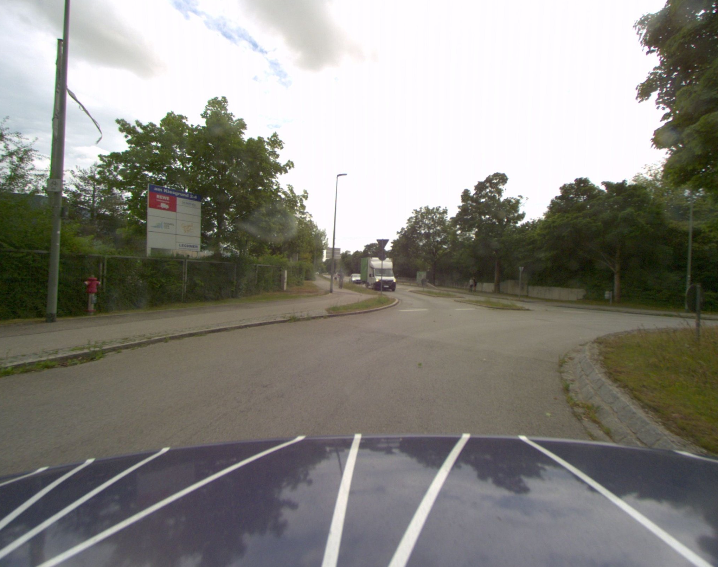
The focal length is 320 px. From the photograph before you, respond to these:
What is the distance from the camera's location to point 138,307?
10529 mm

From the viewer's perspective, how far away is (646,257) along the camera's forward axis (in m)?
23.1

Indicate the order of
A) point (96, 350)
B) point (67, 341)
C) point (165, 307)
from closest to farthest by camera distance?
point (96, 350) → point (67, 341) → point (165, 307)

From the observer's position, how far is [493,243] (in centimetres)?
3266

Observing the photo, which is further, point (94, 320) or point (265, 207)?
point (265, 207)

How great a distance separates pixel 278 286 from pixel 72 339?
51.4 ft

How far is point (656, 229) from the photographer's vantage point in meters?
21.2

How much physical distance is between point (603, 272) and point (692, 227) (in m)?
6.40

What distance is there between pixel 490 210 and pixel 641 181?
40.2 feet

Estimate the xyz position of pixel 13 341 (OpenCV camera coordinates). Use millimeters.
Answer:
(-6659, 1113, 6182)

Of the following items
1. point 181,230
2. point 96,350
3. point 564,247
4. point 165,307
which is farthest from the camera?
point 564,247

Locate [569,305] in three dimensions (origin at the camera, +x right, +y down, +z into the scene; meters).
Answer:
(15.40, 1.60, 23.54)

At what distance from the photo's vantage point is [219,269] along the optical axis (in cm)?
1419

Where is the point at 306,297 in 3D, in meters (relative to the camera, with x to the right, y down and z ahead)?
(-3.09, 0.78, 18.58)

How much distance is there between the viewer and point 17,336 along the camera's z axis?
6.49 meters

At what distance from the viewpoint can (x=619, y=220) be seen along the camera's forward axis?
66.7 feet

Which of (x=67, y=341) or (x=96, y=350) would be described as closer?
(x=96, y=350)

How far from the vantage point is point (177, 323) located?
879 centimetres

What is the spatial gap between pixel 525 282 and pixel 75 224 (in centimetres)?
3517

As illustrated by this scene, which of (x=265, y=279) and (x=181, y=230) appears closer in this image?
(x=181, y=230)

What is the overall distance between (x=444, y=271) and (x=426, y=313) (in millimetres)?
40341

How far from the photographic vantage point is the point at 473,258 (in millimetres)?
42753

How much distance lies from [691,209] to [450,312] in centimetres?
1711
